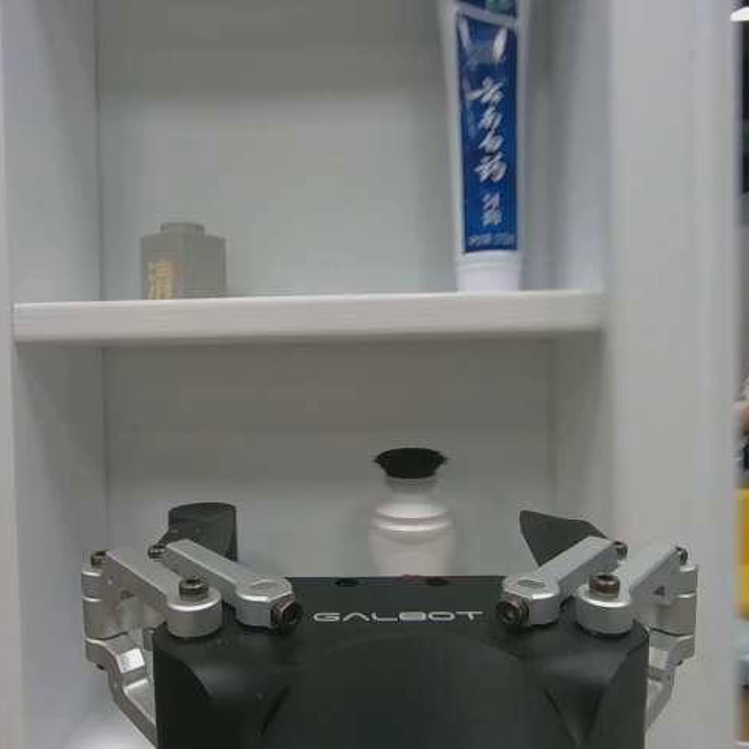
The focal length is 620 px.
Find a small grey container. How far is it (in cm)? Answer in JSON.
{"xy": [184, 262], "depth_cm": 30.5}
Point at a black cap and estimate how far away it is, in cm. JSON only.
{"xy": [409, 464], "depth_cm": 29.8}
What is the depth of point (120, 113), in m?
0.365
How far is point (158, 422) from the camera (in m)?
0.371
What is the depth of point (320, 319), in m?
0.265
